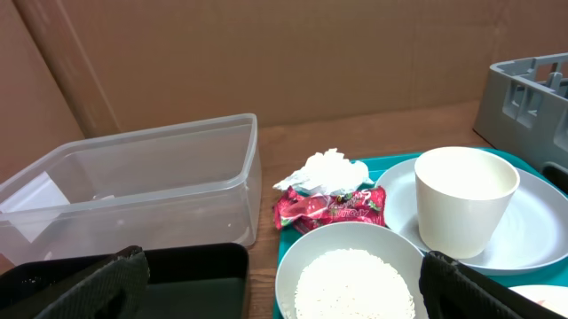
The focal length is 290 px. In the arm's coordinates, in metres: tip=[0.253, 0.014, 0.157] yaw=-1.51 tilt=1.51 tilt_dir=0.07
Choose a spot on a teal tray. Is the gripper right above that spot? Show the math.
Teal tray: pixel (553, 275)
Where the gripper would land: below the image
Offset right in the image ≈ 0.206 m
Offset up in the image ≈ 0.097 m
Image right, in the arm's axes = (cos(yaw), sin(yaw)) = (cos(-1.51), sin(-1.51)) = (0.061, -0.998)
Image up, in the arm's axes = (-sin(yaw), cos(yaw)) = (0.998, 0.061)
Move = offset right × image right + offset up × image up = 0.206 × (0.061, -0.998) + 0.097 × (0.998, 0.061) = (0.109, -0.200) m
Goal = tip + move = (0.253, 0.014) + (0.109, -0.200) = (0.362, -0.186) m
Length of the move = √(0.109² + (-0.200)²) = 0.228 m
Lined up (within 0.02 m)? 0.228 ≥ 0.02, so no
